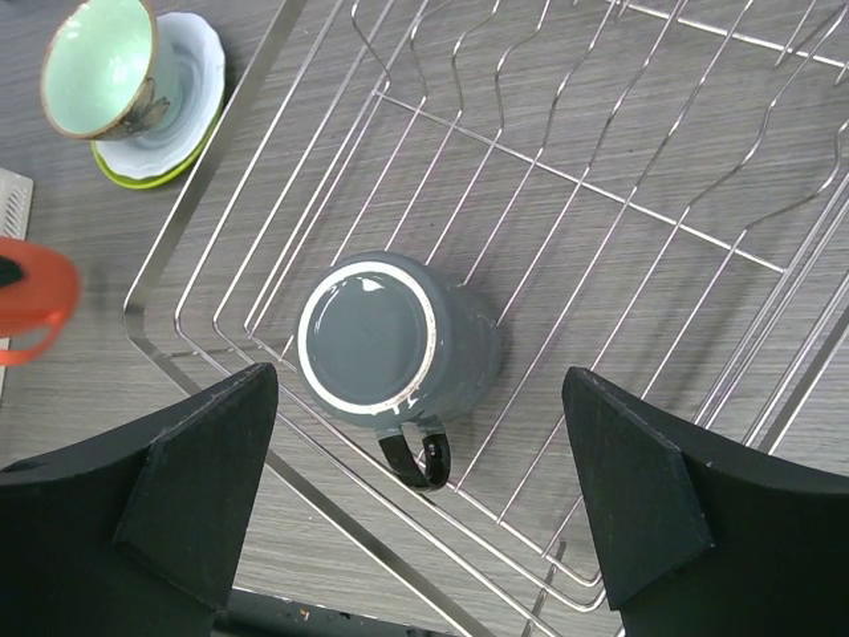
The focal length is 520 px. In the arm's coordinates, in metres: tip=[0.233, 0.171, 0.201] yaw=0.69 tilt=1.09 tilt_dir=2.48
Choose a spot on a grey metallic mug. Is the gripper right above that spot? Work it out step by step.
Grey metallic mug: pixel (399, 345)
Going straight down, the gripper lands at: (535, 397)
Gap right in the image ~ -0.040 m
Gap up in the image ~ 0.020 m
Image right, in the arm's axes = (cos(yaw), sin(yaw)) = (cos(0.69), sin(0.69)) = (0.771, 0.637)
Image up, in the arm's axes = (-sin(yaw), cos(yaw)) = (-0.637, 0.771)
Move = gap right * image right + gap up * image up = -0.040 * (0.771, 0.637) + 0.020 * (-0.637, 0.771) = (-0.044, -0.010) m
Target = tip + move = (0.233, 0.171) + (-0.044, -0.010) = (0.189, 0.161) m
Distance to move = sqrt((-0.044)**2 + (-0.010)**2) = 0.045 m
Lined up (within 0.02 m)? 0.045 >= 0.02, so no
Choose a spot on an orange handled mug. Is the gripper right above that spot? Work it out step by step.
Orange handled mug: pixel (40, 282)
Going straight down, the gripper lands at: (535, 397)
Gap right in the image ~ -0.338 m
Gap up in the image ~ 0.079 m
Image right, in the arm's axes = (cos(yaw), sin(yaw)) = (cos(0.69), sin(0.69)) = (0.771, 0.637)
Image up, in the arm's axes = (-sin(yaw), cos(yaw)) = (-0.637, 0.771)
Move = gap right * image right + gap up * image up = -0.338 * (0.771, 0.637) + 0.079 * (-0.637, 0.771) = (-0.311, -0.154) m
Target = tip + move = (0.233, 0.171) + (-0.311, -0.154) = (-0.078, 0.017) m
Distance to move = sqrt((-0.311)**2 + (-0.154)**2) = 0.347 m
Lined up (within 0.02 m)? 0.347 >= 0.02, so no
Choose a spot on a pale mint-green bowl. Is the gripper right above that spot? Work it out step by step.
Pale mint-green bowl: pixel (110, 82)
Going straight down, the gripper lands at: (535, 397)
Gap right in the image ~ -0.339 m
Gap up in the image ~ 0.260 m
Image right, in the arm's axes = (cos(yaw), sin(yaw)) = (cos(0.69), sin(0.69)) = (0.771, 0.637)
Image up, in the arm's axes = (-sin(yaw), cos(yaw)) = (-0.637, 0.771)
Move = gap right * image right + gap up * image up = -0.339 * (0.771, 0.637) + 0.260 * (-0.637, 0.771) = (-0.427, -0.015) m
Target = tip + move = (0.233, 0.171) + (-0.427, -0.015) = (-0.194, 0.156) m
Distance to move = sqrt((-0.427)**2 + (-0.015)**2) = 0.427 m
Lined up (within 0.02 m)? 0.427 >= 0.02, so no
